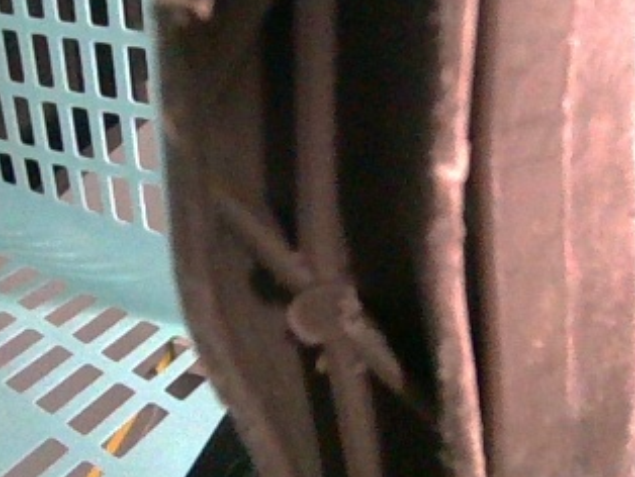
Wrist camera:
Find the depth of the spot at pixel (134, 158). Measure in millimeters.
322 millimetres.
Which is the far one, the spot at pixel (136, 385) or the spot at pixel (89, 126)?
The spot at pixel (89, 126).
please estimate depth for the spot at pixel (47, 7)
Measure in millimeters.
307 millimetres.
